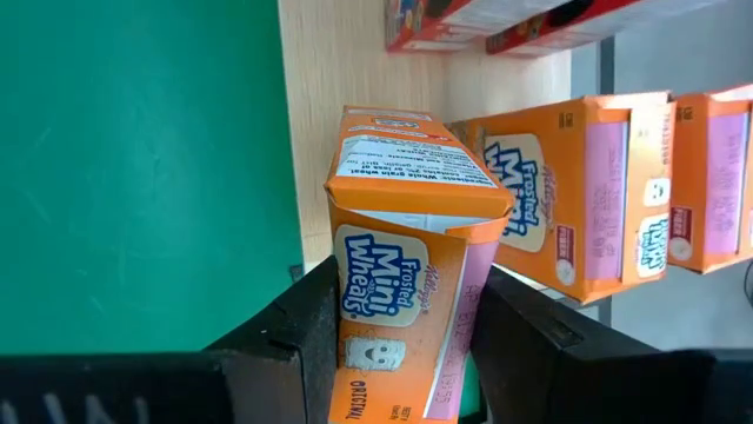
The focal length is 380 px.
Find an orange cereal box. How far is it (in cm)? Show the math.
Position in the image: (405, 236)
Endpoints: (338, 265), (490, 265)
Apparent span = 490 - 338 = 152 px
Actual span ≈ 3.4 cm
Distance from the camera = focal length × actual span / apparent span = 380 × 3.4 / 152 = 8.5 cm
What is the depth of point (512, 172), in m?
0.17
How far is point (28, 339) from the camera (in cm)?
31.6
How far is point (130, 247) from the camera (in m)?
0.33
